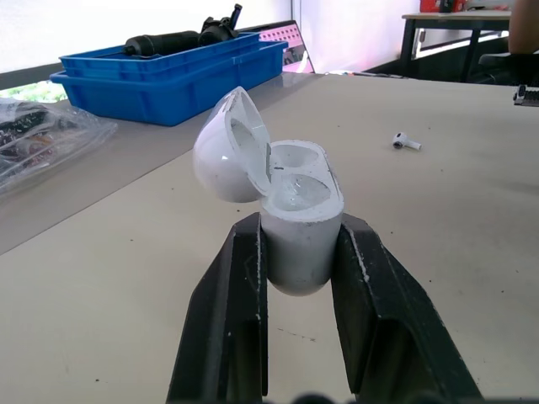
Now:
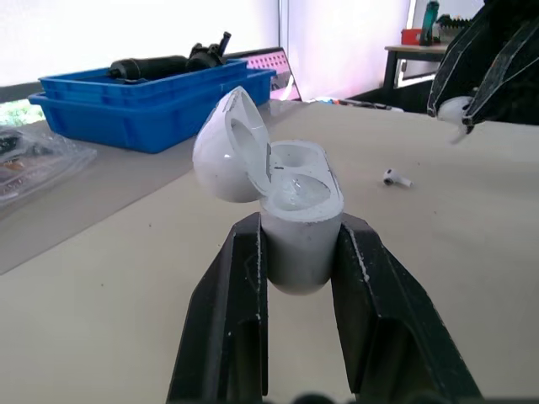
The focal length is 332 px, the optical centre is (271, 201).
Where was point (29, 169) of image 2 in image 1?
[57, 141]
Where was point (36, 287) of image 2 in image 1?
[72, 241]
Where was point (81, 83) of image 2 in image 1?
[99, 60]
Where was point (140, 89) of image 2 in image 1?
[155, 63]
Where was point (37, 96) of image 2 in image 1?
[58, 75]
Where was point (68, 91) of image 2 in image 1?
[87, 68]
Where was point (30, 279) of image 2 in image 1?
[66, 235]
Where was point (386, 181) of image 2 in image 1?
[395, 144]
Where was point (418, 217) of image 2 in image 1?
[425, 177]
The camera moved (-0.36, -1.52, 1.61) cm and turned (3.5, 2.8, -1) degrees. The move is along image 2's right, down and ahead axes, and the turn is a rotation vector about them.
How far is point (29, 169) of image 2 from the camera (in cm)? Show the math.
Match in image 1: (57, 141)
Lens distortion: too large to triangulate
Depth ≈ 32.2 cm
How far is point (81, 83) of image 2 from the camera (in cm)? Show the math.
Match in image 1: (99, 60)
Lens distortion: small
Corrected for the turn = (99, 60) rotated by (-3.5, -2.8, 1) degrees = (85, 77)
Parallax in y = 77 - 83 = -6 px, too small to triangulate
Depth ≈ 42.0 cm
